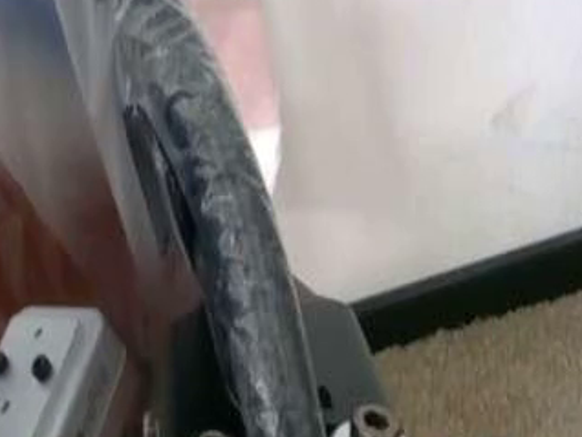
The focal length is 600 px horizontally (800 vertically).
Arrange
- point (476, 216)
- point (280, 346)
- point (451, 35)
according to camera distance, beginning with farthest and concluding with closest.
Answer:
point (476, 216), point (451, 35), point (280, 346)

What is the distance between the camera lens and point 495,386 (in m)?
0.533

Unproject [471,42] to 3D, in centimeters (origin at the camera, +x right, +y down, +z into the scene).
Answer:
(12.3, -9.1, 46.0)

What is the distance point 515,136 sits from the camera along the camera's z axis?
0.503 metres

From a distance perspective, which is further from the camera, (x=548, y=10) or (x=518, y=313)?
(x=518, y=313)

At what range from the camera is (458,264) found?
0.549m

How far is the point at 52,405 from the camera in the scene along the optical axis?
0.160 meters

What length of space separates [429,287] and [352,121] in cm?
15.1

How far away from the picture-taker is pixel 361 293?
0.544 m

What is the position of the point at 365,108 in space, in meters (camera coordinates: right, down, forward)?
(0.052, -0.060, 0.464)

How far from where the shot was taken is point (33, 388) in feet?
0.532

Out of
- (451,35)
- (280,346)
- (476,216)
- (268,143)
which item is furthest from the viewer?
(476,216)

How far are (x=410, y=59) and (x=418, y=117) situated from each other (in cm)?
3.8

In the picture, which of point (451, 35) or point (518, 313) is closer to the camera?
point (451, 35)

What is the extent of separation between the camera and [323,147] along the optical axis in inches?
18.50

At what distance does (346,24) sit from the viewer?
0.433 meters

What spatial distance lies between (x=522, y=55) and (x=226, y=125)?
1.385 feet

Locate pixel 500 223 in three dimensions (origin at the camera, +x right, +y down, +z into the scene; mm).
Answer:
(171, 5, 539)

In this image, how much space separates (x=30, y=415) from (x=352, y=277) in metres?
0.396

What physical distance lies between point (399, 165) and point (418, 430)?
0.167 meters

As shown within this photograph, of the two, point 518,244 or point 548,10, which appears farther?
point 518,244

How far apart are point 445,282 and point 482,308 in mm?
44

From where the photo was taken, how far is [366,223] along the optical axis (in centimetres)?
51.0
